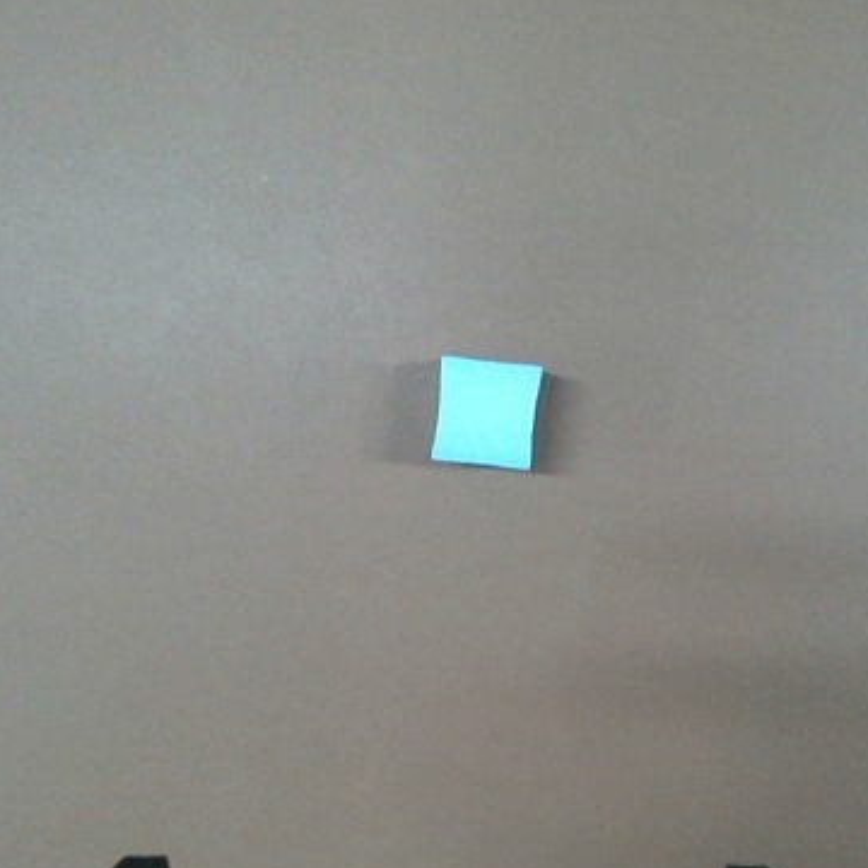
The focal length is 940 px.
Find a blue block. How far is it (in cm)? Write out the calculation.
Pixel: (485, 423)
Edges: (481, 463), (492, 362)
Size in the image = √((492 - 481)² + (463 - 362)²) = 102 px
Physical size ≈ 5.9 cm
Depth = focal length · physical size / size in the image = 940 · 5.9 / 102 = 54.4 cm
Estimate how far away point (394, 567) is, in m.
0.624
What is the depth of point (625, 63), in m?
0.570
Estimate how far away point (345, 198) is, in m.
0.583
